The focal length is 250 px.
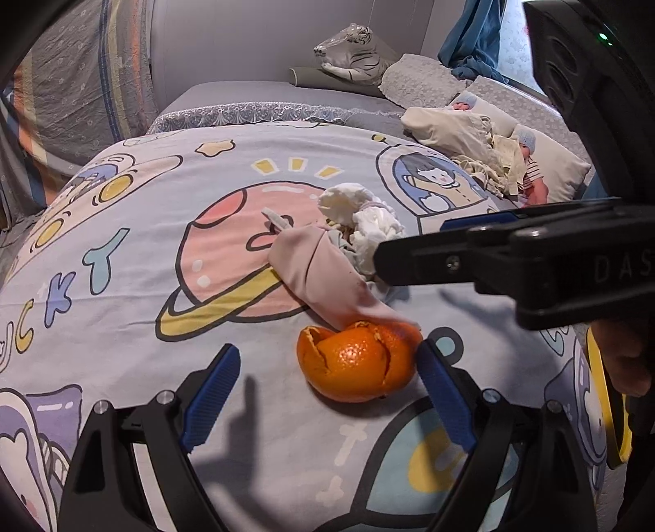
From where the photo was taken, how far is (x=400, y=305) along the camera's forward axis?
0.570 feet

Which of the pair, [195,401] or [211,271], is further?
[211,271]

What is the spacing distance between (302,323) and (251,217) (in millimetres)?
105

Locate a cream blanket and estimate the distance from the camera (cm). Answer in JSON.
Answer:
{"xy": [459, 135], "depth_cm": 70.2}

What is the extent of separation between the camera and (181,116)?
2.601ft

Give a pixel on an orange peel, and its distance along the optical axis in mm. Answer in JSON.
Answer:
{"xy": [358, 364], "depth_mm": 108}

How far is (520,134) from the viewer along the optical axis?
690 mm

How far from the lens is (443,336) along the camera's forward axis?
0.161 metres

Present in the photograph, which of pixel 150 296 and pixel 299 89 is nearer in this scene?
pixel 150 296

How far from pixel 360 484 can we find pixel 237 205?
0.227m

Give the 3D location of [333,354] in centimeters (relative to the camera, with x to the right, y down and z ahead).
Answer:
(0.2, 3.5, 11.2)

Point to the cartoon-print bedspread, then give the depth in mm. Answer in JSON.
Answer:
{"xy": [164, 246], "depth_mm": 166}

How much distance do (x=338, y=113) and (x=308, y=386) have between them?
124.6 centimetres

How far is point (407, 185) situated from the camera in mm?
281

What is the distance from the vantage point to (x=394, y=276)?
3.82 inches

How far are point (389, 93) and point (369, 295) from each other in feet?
6.560

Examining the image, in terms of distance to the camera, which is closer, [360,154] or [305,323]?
[305,323]

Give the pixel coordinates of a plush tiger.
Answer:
(352, 53)

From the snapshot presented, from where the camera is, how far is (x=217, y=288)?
0.155 meters

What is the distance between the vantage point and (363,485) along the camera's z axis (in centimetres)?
9.4

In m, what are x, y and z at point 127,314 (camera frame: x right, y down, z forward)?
(-0.134, 0.024, 0.127)
